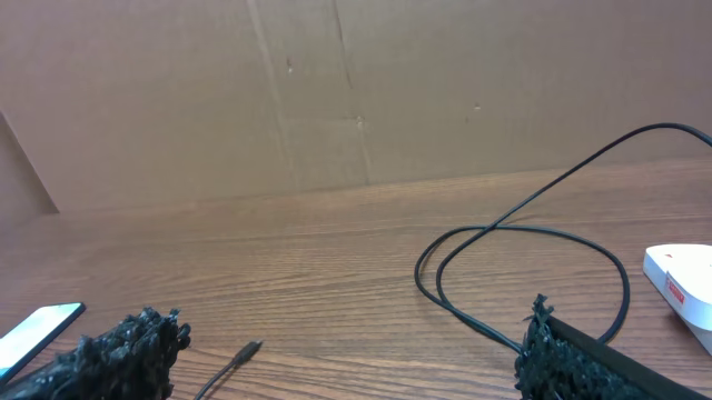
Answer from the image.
How far is the spot at (362,191) from me, looking through this camera? Use inches. Spell it out. -> Twenty-five inches.
Which one is more distant from the lens: the spot at (96,145) or the cardboard wall at (335,101)? -> The spot at (96,145).
Does the spot at (392,320) appear closer to the camera than the spot at (217,310) in this picture? Write 1 for yes and 0 for no. -> 1
From this vantage point, how far off is the spot at (389,140)? Use inches. Spell it out. -> Twenty-four inches.
Between the cardboard wall at (335,101) and the spot at (217,310), what's the distance? Use inches. Spell it out. -> Fifteen inches.
Work out how far the spot at (680,309) is from the camera's viewpoint. Use inches. Spell it out. -> Eleven inches.
Roughly how far is the spot at (392,320) from the spot at (389,140) in the actual scene? Use inches. Spell it out. -> Fourteen inches.
What's the camera depth reading for the spot at (631,203)? Use inches. Spell it out. -> Seventeen inches.
